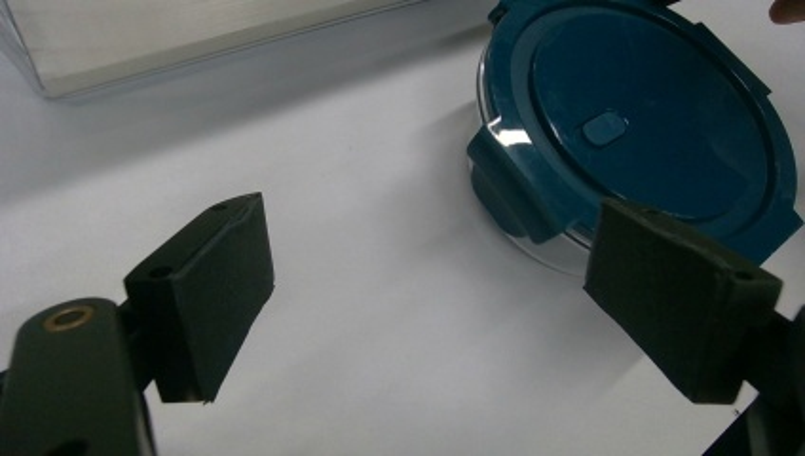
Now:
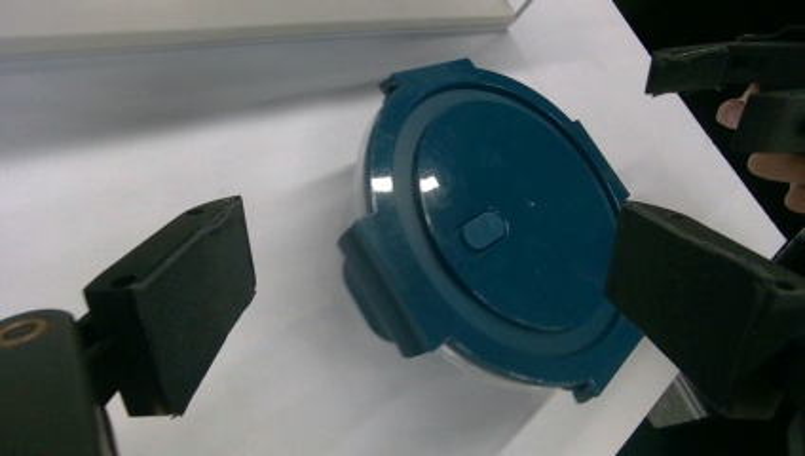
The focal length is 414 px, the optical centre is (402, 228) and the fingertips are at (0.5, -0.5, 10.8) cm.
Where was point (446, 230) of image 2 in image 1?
[567, 130]
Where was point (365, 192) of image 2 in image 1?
[488, 102]
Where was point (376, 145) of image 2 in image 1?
[493, 62]
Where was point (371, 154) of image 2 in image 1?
[489, 70]
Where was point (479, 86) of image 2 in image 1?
[586, 2]
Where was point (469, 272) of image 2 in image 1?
[594, 167]
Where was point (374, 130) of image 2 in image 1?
[489, 50]
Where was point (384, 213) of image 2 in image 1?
[507, 117]
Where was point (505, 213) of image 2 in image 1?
[625, 112]
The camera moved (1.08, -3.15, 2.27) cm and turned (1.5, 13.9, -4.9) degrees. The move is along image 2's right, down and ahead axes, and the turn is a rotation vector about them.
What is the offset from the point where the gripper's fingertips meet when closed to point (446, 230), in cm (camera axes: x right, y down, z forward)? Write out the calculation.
Same point in image 1: (567, 130)
Lens distortion: small
Corrected for the turn = (567, 130) rotated by (-1.5, -13.9, 4.9) degrees = (465, 157)
Disparity in y = 157 - 230 = -73 px
Pixels from centre = 157 - 228 = -71 px
Depth = (focal length * move down - pixels from centre * move ahead) / disparity = (414 * (-3.15) - (-71) * 2.27) / (-73) = (-1304.1 - (-161.17)) / (-73) = -1142.93 / (-73) = 15.7 cm
Right of the camera = (x - centre x) * depth / focal length = (446 - 402) * 15.7 / 414 = 1.7 cm
Down from the camera = (y - centre y) * depth / focal length = (230 - 228) * 15.7 / 414 = 0.1 cm
Offset = (right, down, depth) - fingertips = (1.7, 0.1, 15.7) - (0.5, -0.5, 10.8) = (1.2, 0.6, 4.9) cm
Would the fingertips close on that exact spot? no
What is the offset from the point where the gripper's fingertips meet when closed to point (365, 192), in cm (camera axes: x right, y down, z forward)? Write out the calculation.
Same point in image 1: (488, 102)
Lens distortion: small
Corrected for the turn = (488, 102) rotated by (-1.5, -13.9, 4.9) degrees = (396, 120)
Disparity in y = 120 - 192 = -72 px
Pixels from centre = 120 - 228 = -108 px
Depth = (focal length * move down - pixels from centre * move ahead) / disparity = (414 * (-3.15) - (-108) * 2.27) / (-72) = (-1304.1 - (-245.16)) / (-72) = -1058.94 / (-72) = 14.7 cm
Right of the camera = (x - centre x) * depth / focal length = (365 - 402) * 14.7 / 414 = -1.3 cm
Down from the camera = (y - centre y) * depth / focal length = (192 - 228) * 14.7 / 414 = -1.3 cm
Offset = (right, down, depth) - fingertips = (-1.3, -1.3, 14.7) - (0.5, -0.5, 10.8) = (-1.8, -0.8, 3.9) cm
Would the fingertips close on that exact spot? no
